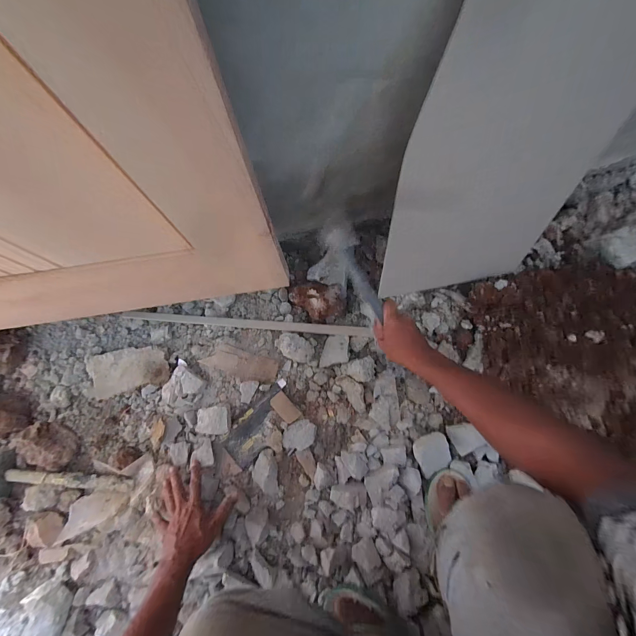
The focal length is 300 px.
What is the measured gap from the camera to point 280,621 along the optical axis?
14.71 inches

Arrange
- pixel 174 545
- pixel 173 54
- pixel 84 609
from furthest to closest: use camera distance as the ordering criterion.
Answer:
pixel 84 609
pixel 174 545
pixel 173 54

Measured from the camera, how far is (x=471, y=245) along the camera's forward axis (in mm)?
753

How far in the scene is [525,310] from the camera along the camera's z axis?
654 mm

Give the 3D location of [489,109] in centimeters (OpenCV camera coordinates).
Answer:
(33.1, -40.2, 58.1)

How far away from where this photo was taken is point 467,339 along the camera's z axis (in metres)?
0.698

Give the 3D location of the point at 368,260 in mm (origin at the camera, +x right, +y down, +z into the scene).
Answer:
(128, -147, 772)

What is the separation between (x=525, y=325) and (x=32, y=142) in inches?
33.78

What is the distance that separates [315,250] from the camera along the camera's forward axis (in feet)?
2.568

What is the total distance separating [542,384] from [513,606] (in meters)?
0.533

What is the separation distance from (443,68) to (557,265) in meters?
0.494

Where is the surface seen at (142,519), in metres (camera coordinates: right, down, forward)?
(-0.359, 0.414, 0.616)

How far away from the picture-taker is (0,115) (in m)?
0.319

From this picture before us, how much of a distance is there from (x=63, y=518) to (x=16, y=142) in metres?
0.689

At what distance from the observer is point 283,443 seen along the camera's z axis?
63.5 cm

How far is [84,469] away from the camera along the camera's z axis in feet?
2.079

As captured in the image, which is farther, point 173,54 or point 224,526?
point 224,526

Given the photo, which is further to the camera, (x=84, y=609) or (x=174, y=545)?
(x=84, y=609)

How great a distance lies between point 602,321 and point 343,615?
2.447 feet

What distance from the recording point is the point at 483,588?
0.239 m

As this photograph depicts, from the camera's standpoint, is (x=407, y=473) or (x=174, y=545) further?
(x=407, y=473)

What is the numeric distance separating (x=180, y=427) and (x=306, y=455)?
10.72 inches

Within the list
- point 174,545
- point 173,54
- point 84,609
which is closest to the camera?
point 173,54
